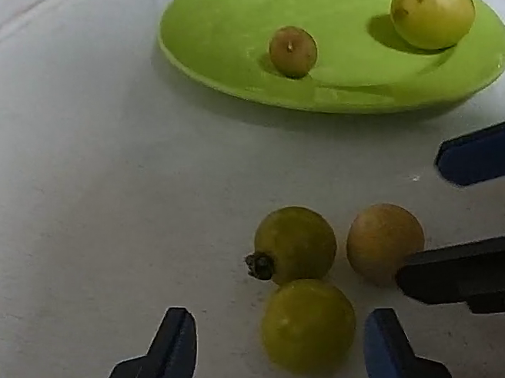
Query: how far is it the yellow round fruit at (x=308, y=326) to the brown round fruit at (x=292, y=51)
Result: 0.153 m
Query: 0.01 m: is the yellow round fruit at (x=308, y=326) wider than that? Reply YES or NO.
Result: YES
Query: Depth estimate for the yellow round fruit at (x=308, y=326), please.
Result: 0.135 m
